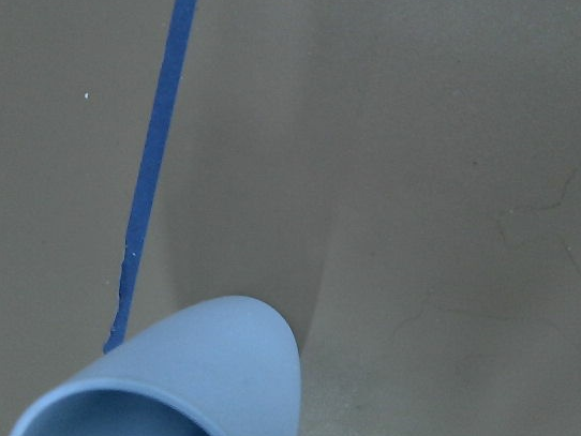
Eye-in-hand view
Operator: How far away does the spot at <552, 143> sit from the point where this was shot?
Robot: About 0.198 metres.
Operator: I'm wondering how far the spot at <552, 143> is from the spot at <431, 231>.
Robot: Looks like 0.059 metres.
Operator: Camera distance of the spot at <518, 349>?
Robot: Close to 0.215 metres.
